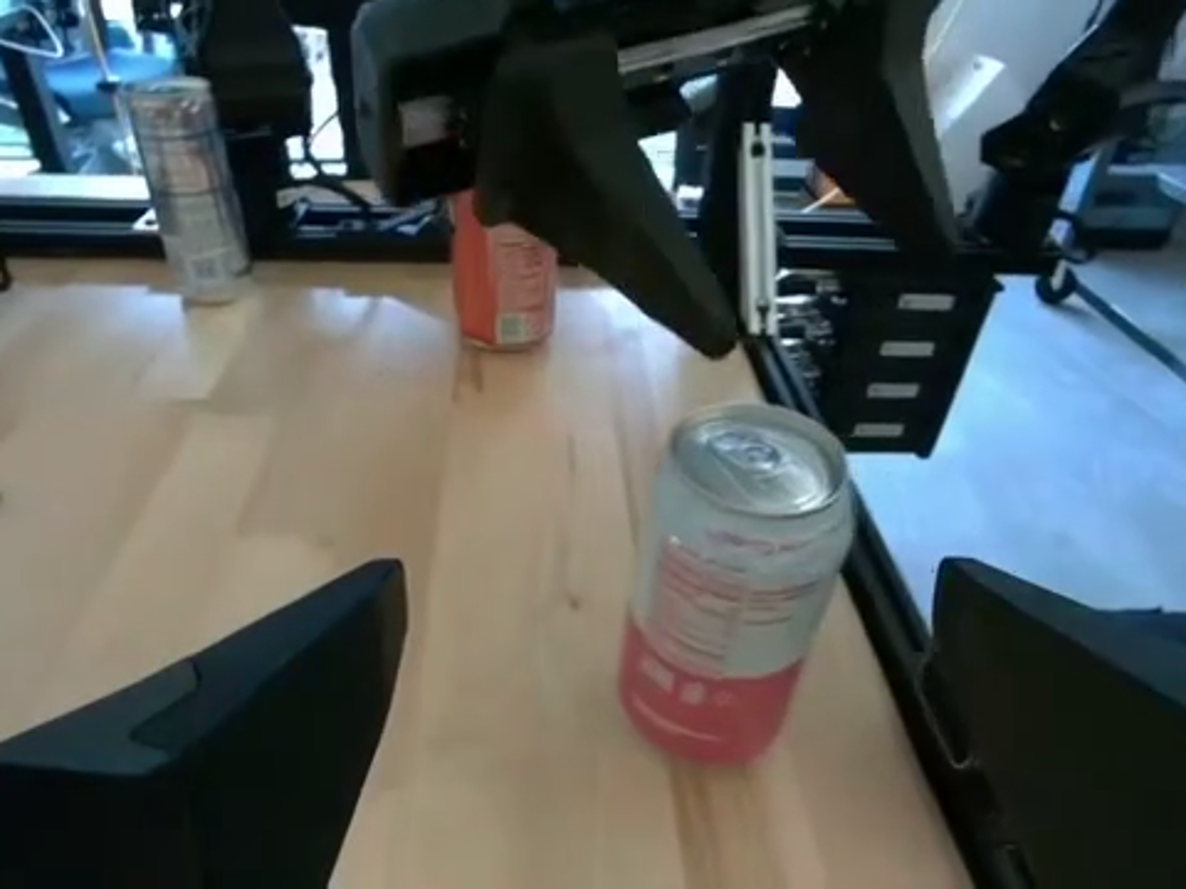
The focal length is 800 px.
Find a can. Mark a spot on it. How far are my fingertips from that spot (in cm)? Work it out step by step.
Where the fingertips would meet: at (659, 593), depth: about 11.0 cm
Can: at (740, 593), depth: about 22.9 cm
Ahead = object depth - fingertip depth = 22.9 - 11.0 = 11.9 cm
Right of the fingertips: about 3.4 cm
Down from the fingertips: about 2.1 cm
Distance = sqrt(ahead^2 + right^2 + down^2) = sqrt(11.9^2 + 3.4^2 + 2.1^2) = 12.6 cm
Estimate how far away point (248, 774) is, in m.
0.068
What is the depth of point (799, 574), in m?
0.223
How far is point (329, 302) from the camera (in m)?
0.557
